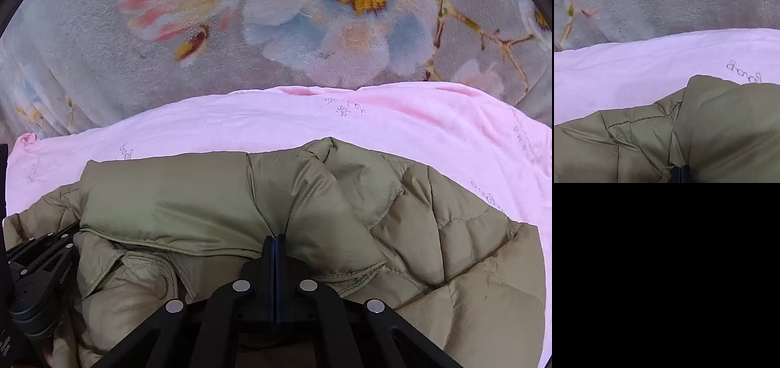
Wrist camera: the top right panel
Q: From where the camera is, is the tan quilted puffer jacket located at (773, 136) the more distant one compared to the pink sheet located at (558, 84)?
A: no
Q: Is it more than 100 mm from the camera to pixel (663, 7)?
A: yes
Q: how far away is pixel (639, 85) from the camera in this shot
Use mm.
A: 171 mm
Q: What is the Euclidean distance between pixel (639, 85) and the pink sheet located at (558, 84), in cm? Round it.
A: 13 cm
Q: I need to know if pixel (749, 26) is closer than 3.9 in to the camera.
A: no
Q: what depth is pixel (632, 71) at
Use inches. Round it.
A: 8 in
